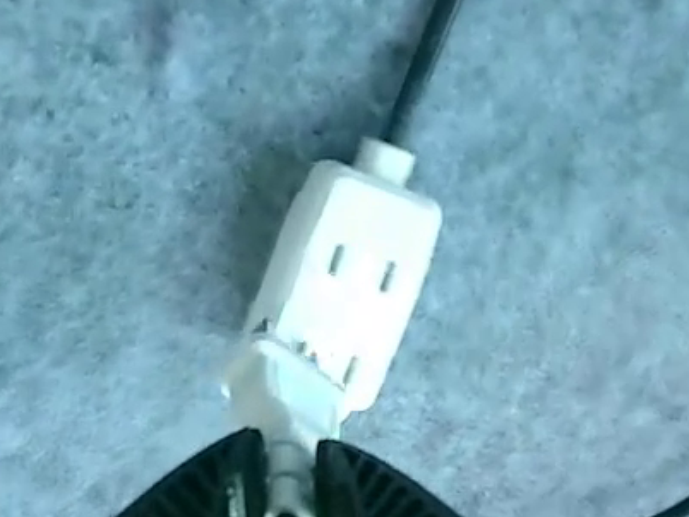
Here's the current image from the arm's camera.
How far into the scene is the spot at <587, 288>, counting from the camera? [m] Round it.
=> 0.20 m
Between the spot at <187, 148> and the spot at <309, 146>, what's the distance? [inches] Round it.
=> 1 in
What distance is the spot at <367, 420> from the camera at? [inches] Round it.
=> 8 in
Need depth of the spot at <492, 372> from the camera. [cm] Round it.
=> 20 cm
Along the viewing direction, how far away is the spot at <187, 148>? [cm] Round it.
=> 16 cm
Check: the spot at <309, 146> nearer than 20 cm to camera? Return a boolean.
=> true
